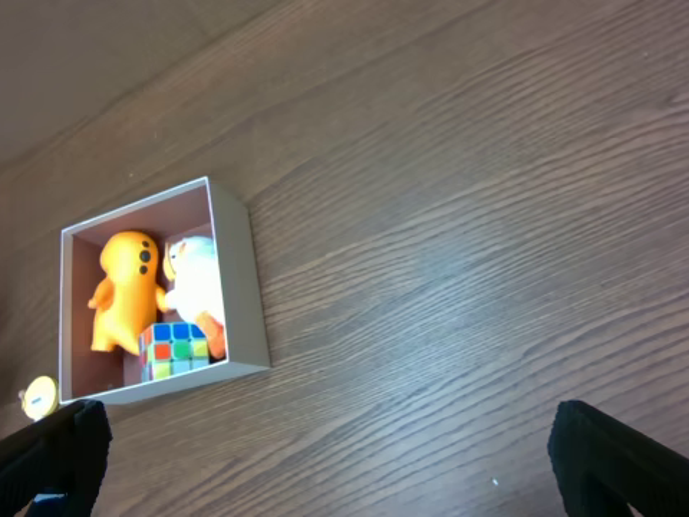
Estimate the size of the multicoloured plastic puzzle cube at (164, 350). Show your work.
True size ≈ 7.4 cm
Edge pixels: (139, 353), (208, 345)
Apparent size = sqrt((208 - 139)^2 + (353 - 345)^2) = 69 px
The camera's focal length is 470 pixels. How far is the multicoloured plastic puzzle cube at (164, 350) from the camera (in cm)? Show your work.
Depth = focal length * true size / apparent size = 470 * 7.4 / 69 = 50.4 cm
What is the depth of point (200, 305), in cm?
46.6
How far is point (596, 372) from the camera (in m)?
0.39
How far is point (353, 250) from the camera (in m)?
0.50
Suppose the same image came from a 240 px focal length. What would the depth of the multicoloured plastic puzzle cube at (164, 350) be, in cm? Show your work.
Depth = focal length * true size / apparent size = 240 * 7.4 / 69 = 25.7 cm
